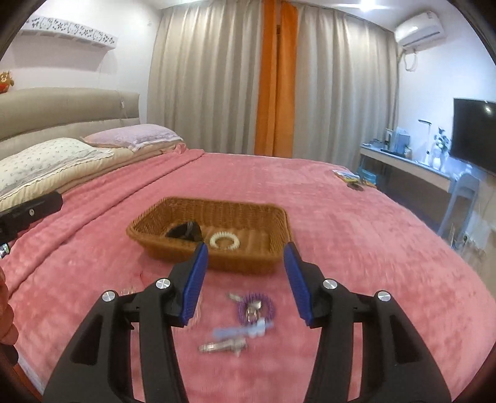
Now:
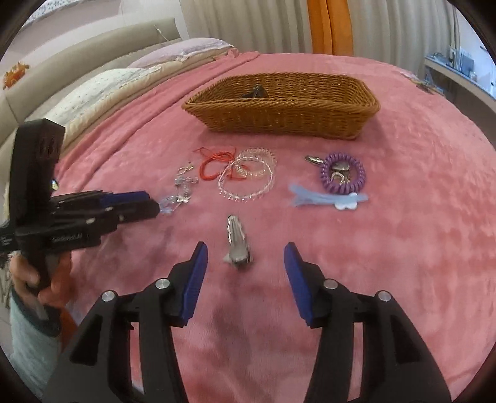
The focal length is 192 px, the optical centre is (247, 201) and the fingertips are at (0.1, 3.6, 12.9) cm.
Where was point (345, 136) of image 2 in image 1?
[261, 272]
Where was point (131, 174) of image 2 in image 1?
[79, 279]
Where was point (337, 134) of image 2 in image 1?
[255, 272]
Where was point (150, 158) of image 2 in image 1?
[95, 268]
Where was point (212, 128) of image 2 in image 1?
[150, 253]
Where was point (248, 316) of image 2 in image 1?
out of view
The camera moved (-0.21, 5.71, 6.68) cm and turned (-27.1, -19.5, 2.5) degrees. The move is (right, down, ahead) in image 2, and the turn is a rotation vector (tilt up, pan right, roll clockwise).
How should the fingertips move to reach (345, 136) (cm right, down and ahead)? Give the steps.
In image 1: (261, 272)
Lens distortion: too large to triangulate
Depth ≈ 22.2 cm
Right of the camera ≈ 13.1 cm
Down from the camera ≈ -8.7 cm
Offset = (right, down, depth) - fingertips = (13.1, -8.7, 22.2) - (0.1, 3.6, 12.9) = (13.0, -12.3, 9.3) cm
Is that point where the fingertips would close? no
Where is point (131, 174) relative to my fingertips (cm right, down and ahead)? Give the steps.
In image 1: (79, 279)
Lens distortion: too large to triangulate
Depth ≈ 26.9 cm
Right of the camera ≈ -18.9 cm
Down from the camera ≈ -4.4 cm
Offset = (right, down, depth) - fingertips = (-18.9, -4.4, 26.9) - (0.1, 3.6, 12.9) = (-19.0, -8.0, 14.0) cm
Is that point where the fingertips would close? no
